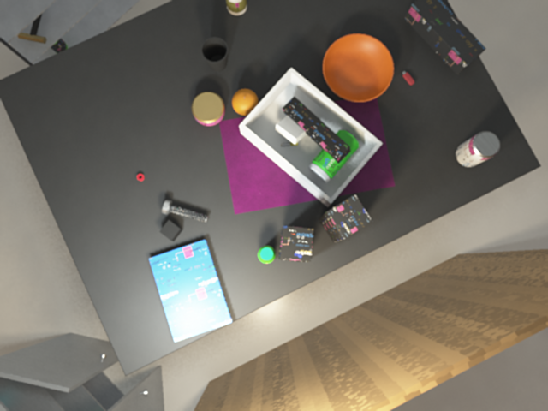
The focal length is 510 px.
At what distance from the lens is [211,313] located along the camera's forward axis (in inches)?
50.21

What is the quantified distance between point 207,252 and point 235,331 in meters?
1.024

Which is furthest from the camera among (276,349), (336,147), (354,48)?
(276,349)

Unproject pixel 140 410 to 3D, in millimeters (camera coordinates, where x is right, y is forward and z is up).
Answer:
(-474, 1824, -730)

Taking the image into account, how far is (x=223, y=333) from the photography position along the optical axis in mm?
2221

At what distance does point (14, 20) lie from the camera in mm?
1958

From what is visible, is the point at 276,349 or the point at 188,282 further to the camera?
the point at 276,349

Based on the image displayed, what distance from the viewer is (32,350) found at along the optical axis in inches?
70.50

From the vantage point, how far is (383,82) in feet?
4.421

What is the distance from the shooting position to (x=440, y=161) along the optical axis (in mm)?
1348

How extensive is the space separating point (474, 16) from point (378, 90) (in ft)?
4.496

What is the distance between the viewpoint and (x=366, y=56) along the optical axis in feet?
4.506

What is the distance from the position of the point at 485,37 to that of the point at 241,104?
160.5 cm

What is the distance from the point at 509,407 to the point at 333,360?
1.172m

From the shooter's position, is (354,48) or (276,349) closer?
(354,48)

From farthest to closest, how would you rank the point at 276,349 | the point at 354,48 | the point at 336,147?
the point at 276,349 > the point at 354,48 > the point at 336,147

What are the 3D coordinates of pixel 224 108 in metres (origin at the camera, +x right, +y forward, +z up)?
(-0.129, 1.345, 0.255)

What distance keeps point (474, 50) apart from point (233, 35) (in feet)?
2.073

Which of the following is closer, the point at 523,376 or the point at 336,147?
the point at 336,147

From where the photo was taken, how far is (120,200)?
4.373 feet

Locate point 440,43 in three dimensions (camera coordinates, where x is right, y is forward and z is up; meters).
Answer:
(0.434, 1.334, 0.423)

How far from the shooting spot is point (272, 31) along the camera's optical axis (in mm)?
1388

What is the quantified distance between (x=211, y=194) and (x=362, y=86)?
0.496 metres
